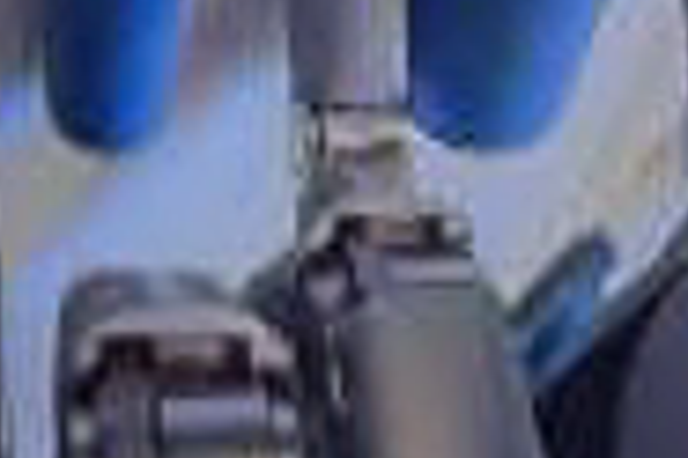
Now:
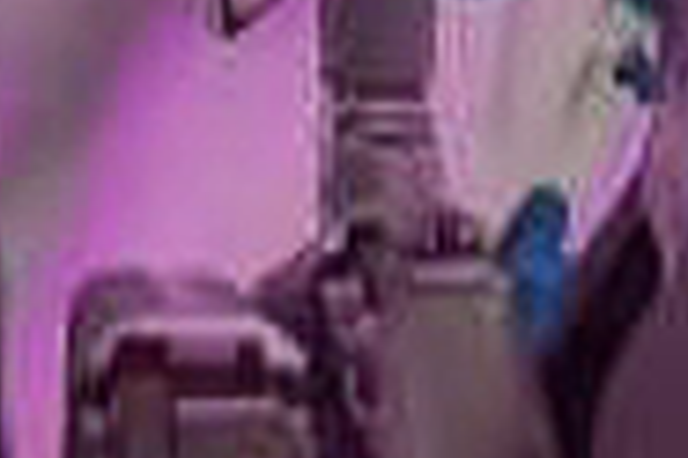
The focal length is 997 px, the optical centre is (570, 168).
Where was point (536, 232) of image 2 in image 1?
[594, 272]
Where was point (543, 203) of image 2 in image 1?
[605, 248]
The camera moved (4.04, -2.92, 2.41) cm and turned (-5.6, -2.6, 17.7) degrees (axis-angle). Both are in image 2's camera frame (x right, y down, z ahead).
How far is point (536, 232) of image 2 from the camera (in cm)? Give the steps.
Same point in image 1: (594, 272)
Lens distortion: too large to triangulate
Estimated depth ~ 34.2 cm
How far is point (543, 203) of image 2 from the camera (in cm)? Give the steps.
Same point in image 1: (605, 248)
Lens distortion: too large to triangulate
Estimated depth ~ 34.6 cm
